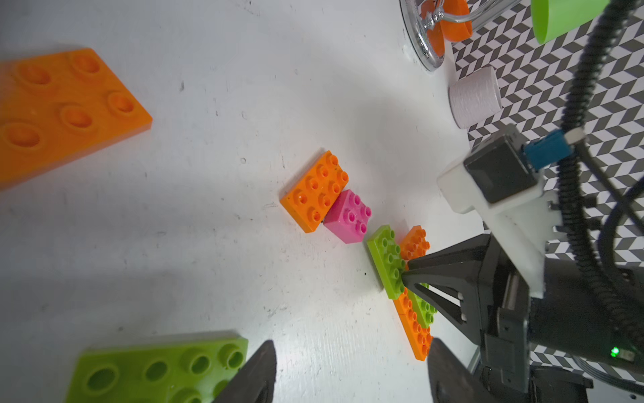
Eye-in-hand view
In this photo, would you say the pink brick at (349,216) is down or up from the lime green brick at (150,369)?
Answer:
up
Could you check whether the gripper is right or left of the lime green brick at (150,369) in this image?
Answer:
right
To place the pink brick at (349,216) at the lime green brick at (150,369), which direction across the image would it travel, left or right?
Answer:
left
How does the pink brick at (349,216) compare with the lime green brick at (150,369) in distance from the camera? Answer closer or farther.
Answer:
farther
